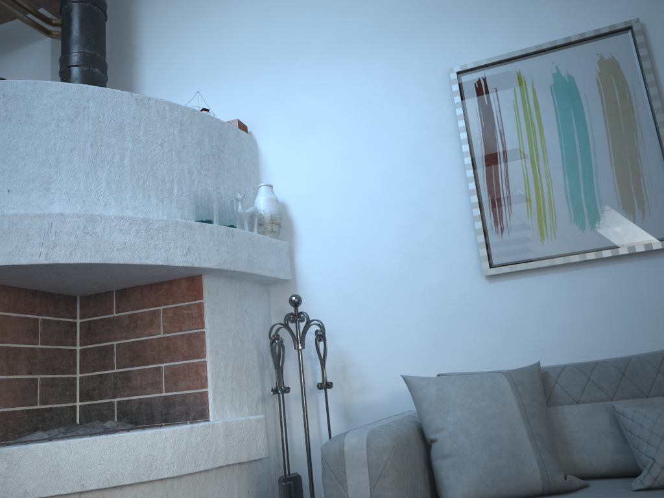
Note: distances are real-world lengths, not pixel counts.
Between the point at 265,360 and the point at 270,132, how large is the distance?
140cm

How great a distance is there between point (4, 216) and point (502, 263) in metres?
2.30

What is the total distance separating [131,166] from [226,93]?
115cm

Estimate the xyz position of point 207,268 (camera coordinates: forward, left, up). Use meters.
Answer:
(2.79, 0.60, -0.10)

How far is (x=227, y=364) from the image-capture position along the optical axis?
289 cm

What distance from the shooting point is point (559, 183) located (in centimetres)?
290

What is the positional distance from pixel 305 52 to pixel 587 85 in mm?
1665

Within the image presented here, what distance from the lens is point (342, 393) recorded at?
3.11 meters

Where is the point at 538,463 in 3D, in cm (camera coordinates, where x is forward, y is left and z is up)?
(186, -67, -69)

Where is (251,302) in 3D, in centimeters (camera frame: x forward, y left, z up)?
(315, 44, -29)

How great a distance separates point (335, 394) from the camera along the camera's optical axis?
3.12 meters

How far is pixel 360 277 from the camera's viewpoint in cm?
320

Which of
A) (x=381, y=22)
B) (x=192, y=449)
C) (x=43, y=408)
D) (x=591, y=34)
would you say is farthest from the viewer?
(x=381, y=22)

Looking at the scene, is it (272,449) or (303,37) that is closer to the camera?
(272,449)

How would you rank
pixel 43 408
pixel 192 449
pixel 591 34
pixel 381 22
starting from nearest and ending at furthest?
pixel 192 449 → pixel 43 408 → pixel 591 34 → pixel 381 22

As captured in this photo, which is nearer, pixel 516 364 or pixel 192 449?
pixel 192 449

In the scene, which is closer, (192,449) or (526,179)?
(192,449)

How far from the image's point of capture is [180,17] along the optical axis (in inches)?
158

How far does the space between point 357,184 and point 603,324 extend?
1.47 m

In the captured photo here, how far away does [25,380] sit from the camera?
8.87 ft

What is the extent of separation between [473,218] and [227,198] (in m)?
1.30

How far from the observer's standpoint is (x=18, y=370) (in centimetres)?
268

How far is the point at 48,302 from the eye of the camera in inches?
115
